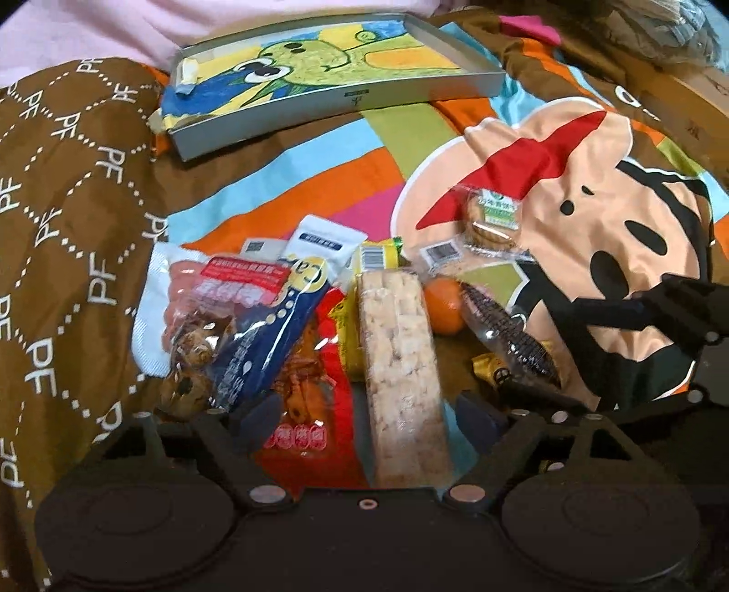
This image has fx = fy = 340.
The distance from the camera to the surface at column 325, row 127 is 27.7 cm.
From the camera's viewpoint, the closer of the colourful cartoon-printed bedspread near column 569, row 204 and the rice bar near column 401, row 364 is the rice bar.
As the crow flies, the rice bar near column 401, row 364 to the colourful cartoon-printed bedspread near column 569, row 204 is 21.2 cm.
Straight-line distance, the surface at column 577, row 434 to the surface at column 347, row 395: 12.5 cm.
